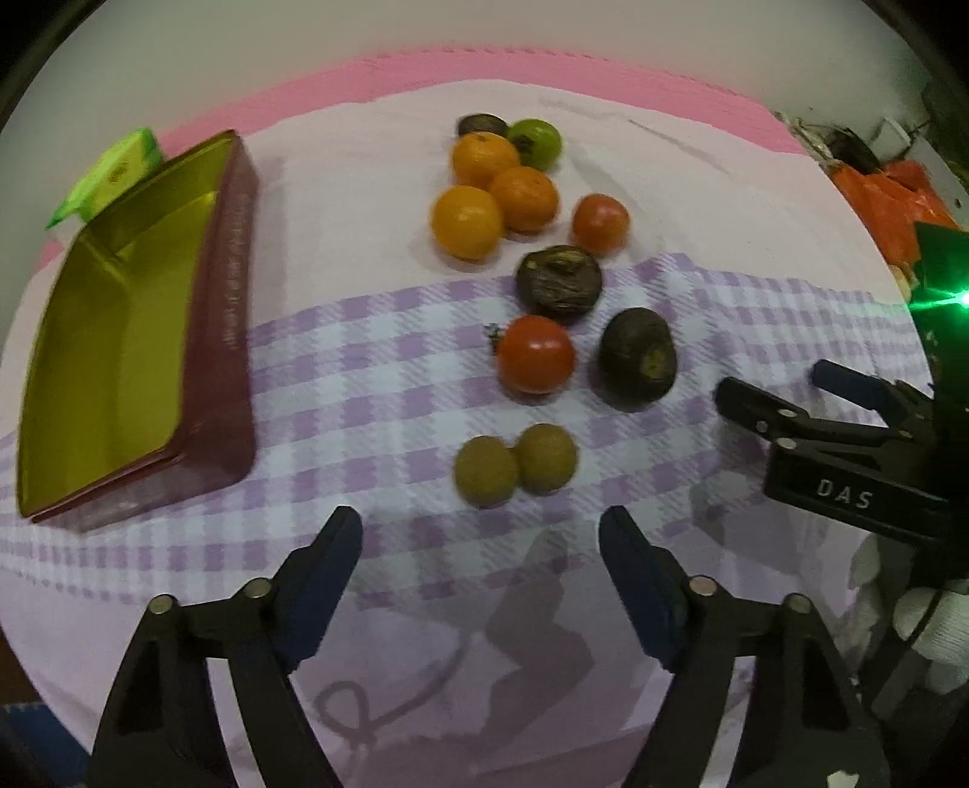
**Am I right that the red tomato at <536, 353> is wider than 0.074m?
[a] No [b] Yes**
[a]

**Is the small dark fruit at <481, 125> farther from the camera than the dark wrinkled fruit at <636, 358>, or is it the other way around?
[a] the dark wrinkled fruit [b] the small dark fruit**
[b]

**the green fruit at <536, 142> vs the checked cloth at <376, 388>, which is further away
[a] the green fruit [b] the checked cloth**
[a]

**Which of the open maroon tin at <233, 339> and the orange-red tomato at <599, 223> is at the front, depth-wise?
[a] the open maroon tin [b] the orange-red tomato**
[a]

